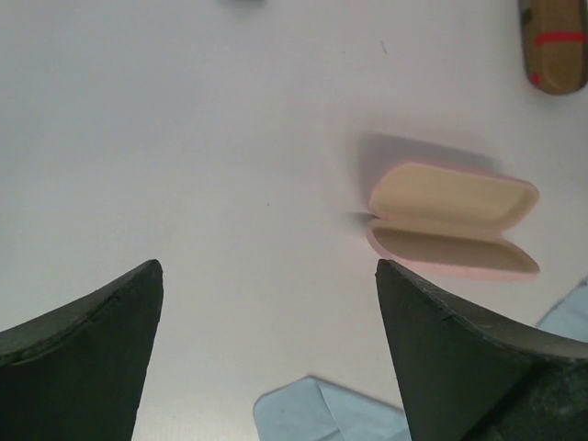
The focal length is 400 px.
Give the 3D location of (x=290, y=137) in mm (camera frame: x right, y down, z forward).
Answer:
(-3, -70, 338)

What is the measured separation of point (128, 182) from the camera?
290 mm

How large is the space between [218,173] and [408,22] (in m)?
0.245

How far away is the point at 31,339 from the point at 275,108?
0.950 ft

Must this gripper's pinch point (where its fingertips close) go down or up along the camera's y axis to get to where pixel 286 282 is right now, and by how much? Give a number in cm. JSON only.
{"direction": "down", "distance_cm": 3.2}

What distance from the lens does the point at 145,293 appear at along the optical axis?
12.6cm

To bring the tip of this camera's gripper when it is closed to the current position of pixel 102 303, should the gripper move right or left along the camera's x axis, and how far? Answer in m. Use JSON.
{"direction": "left", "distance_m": 0.039}

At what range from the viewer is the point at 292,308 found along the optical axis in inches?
12.64

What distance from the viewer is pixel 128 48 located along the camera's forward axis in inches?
11.84

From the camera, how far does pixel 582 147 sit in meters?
0.452

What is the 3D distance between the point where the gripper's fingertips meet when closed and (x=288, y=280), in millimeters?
176

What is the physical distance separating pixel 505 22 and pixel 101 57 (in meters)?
0.410

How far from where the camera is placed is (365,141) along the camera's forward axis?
361mm

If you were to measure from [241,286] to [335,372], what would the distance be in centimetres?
10.7

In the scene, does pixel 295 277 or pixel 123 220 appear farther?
pixel 295 277

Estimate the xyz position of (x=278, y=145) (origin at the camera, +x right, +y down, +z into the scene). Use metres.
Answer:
(-0.013, -0.063, 0.333)

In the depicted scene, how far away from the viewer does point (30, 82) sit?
0.903 ft

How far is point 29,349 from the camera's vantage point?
67mm

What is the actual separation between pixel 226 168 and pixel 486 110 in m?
0.277

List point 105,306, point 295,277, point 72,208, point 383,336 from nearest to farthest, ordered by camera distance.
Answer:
point 105,306 → point 72,208 → point 295,277 → point 383,336

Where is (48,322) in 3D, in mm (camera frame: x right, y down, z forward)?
(-55, 23, 86)

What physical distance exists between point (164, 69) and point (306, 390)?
0.917 feet

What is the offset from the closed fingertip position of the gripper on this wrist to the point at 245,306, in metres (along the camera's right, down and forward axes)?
(-0.029, 0.049, 0.160)

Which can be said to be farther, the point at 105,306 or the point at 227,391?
the point at 227,391

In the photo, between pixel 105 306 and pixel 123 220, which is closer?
pixel 105 306

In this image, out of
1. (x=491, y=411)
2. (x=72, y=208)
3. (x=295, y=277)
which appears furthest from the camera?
(x=295, y=277)

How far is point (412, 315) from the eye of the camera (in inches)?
4.48
